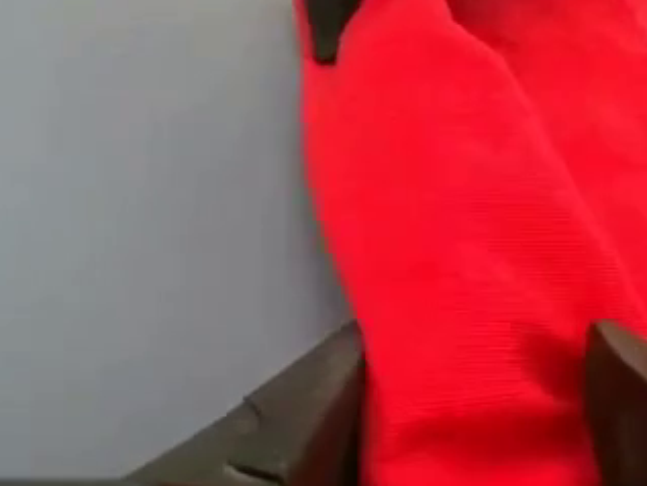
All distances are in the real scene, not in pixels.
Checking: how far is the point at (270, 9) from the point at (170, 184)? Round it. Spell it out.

eight centimetres

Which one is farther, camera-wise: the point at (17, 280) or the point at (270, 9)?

the point at (270, 9)

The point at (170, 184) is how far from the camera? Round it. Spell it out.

fifteen centimetres

